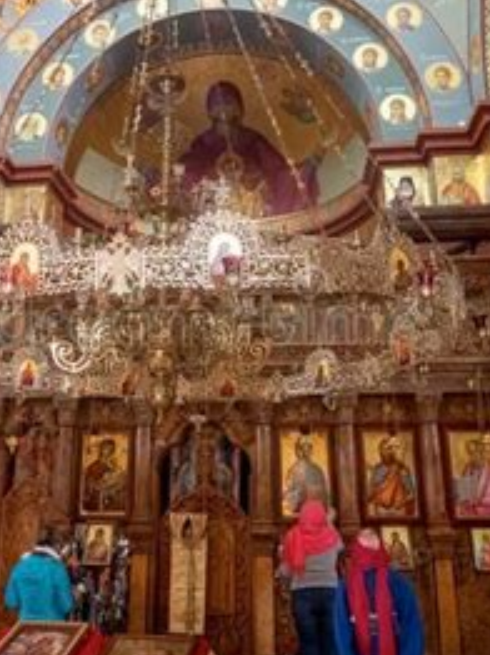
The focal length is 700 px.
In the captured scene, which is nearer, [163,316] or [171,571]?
[163,316]

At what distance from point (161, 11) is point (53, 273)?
7404mm

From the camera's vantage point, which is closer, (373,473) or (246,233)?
(246,233)

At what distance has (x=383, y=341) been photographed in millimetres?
6119

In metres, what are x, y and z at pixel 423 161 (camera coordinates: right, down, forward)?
(2.45, -2.31, 9.76)

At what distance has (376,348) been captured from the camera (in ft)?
20.0

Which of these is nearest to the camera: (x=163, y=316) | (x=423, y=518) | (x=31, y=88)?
(x=163, y=316)

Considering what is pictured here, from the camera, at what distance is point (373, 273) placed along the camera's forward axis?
543 centimetres

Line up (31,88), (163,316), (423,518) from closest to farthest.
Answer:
(163,316) → (423,518) → (31,88)

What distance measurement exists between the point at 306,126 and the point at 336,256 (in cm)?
833

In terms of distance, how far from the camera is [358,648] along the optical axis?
3.95 meters

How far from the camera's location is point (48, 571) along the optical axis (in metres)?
5.47

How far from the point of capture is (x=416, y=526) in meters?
8.46

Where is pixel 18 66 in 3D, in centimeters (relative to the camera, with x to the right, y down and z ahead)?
(-355, -408, 1073)

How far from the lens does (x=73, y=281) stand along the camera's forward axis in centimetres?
554

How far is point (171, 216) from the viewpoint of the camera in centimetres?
545

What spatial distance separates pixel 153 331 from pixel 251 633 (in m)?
4.71

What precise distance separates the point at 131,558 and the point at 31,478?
5.38ft

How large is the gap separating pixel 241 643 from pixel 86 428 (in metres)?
3.25

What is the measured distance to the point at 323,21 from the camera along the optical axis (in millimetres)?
10853

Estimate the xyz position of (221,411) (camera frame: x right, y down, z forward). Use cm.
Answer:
(-32, 106, 899)

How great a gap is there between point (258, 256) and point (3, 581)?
5.66 metres
